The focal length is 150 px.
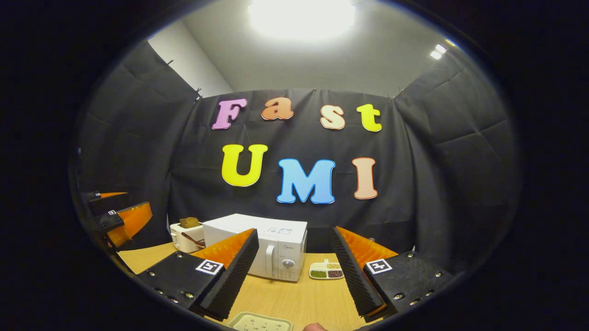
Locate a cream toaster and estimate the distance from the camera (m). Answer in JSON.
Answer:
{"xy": [182, 243], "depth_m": 0.440}

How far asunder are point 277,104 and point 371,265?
117.1 centimetres

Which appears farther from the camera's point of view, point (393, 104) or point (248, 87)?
point (248, 87)

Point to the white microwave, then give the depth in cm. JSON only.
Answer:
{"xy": [262, 250], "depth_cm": 42.6}

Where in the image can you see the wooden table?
[294, 299]

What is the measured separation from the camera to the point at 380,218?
76.7 centimetres

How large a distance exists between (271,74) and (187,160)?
205.2cm

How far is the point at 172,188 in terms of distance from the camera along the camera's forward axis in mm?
866

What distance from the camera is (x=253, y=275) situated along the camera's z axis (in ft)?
1.432

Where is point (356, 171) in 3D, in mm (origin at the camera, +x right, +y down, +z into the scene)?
(390, 21, 863)

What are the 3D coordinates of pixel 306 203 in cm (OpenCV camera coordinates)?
(7.0, 24.0, 86.0)

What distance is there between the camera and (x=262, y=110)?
103.0 cm

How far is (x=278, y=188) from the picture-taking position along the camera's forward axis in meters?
0.891

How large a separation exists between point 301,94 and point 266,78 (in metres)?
1.580

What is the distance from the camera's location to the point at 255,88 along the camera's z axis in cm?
227.7

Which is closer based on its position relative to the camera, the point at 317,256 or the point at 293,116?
the point at 317,256

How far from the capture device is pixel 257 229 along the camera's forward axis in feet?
1.695

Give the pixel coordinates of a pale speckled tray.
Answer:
[260,322]

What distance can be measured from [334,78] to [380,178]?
2052 mm

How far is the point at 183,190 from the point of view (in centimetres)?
88.8
